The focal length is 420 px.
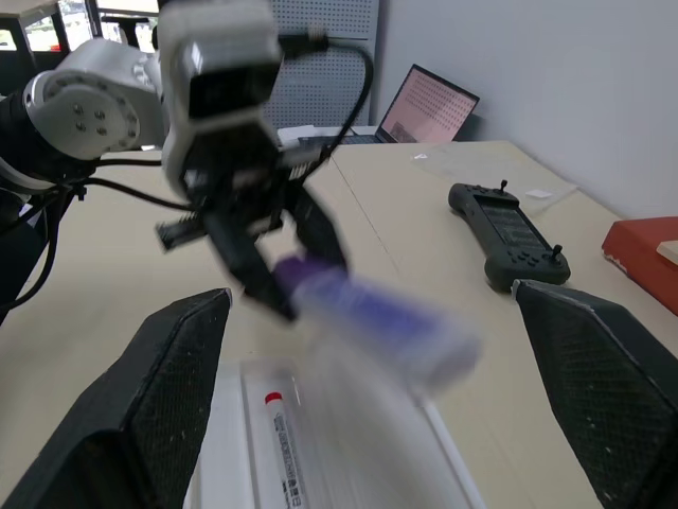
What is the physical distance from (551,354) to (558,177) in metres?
0.747

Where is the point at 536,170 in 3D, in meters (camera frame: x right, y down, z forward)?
(0.365, -0.151, 0.748)

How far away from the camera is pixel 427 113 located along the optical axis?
3.380 ft

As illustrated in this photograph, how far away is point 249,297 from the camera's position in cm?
20.6

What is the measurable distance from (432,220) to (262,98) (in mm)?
429

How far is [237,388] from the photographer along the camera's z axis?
330mm

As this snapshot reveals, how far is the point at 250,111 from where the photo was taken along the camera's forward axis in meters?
0.203

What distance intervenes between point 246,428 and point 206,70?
243 mm

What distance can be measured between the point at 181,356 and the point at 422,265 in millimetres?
443

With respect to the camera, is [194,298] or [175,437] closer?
[175,437]

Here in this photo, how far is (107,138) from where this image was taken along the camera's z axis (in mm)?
269

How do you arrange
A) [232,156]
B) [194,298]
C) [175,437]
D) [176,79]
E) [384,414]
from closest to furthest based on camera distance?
[175,437] < [194,298] < [176,79] < [232,156] < [384,414]

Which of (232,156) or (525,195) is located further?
(525,195)

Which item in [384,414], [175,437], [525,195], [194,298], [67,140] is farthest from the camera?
[525,195]

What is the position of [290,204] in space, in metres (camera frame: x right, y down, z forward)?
(-0.026, -0.030, 0.252)

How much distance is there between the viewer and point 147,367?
64 millimetres

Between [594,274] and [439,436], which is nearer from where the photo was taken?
[439,436]

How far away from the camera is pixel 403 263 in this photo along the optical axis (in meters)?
0.496

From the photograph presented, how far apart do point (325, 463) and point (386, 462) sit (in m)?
0.044

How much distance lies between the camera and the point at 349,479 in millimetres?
268

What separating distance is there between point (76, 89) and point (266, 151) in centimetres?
12.6

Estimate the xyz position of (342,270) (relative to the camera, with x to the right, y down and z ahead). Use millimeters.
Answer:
(5, 9, 225)

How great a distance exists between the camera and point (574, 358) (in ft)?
0.253
